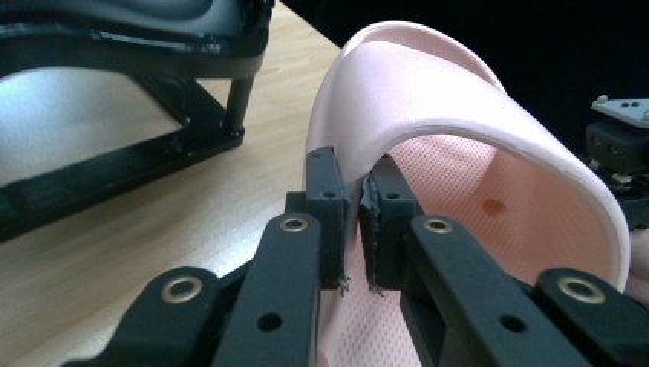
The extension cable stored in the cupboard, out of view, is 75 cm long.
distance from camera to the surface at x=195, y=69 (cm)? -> 18.6
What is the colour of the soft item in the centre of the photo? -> Pale pink
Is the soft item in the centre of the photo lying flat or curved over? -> Curved over
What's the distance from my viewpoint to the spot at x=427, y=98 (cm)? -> 9.7
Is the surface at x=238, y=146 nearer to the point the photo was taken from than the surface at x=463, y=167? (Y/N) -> N
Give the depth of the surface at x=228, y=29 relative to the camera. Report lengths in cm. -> 20.7
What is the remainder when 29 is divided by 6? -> Five
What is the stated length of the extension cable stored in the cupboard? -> The extension cable is 75 cm long.
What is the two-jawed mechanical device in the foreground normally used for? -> Gripping objects
